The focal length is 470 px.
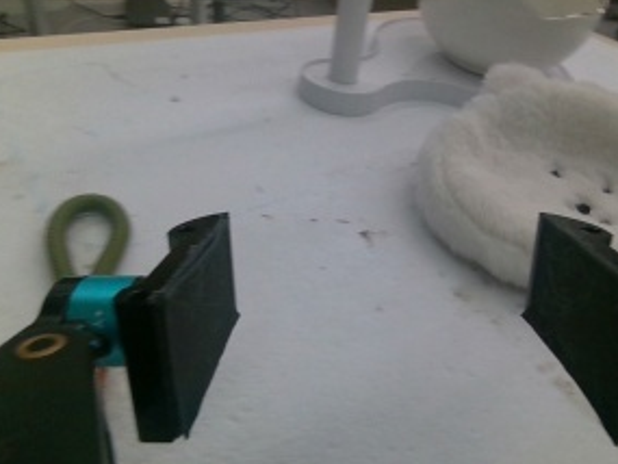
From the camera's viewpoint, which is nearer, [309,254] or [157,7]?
[309,254]

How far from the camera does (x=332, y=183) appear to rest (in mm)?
246

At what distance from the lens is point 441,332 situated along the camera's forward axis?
179 mm

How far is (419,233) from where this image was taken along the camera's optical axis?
223 millimetres

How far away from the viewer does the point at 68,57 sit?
1.046 ft

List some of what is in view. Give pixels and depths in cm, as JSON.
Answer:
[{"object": "plush", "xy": [554, 176], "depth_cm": 22.5}]

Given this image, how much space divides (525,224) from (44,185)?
211 millimetres

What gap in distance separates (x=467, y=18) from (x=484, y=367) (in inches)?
10.02

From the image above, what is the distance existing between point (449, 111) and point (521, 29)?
0.228ft

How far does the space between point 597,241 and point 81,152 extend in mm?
230

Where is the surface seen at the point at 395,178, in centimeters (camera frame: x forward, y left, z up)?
(25.7, -4.8, 2.9)

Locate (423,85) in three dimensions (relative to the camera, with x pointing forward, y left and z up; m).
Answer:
(0.334, -0.083, 0.105)

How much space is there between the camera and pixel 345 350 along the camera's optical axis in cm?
16.8

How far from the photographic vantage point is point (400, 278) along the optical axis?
0.20m

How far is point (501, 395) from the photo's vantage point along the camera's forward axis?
16.0 cm

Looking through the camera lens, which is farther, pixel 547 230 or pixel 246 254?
pixel 246 254

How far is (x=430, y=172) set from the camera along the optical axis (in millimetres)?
216

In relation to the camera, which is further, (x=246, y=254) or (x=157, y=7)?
(x=157, y=7)
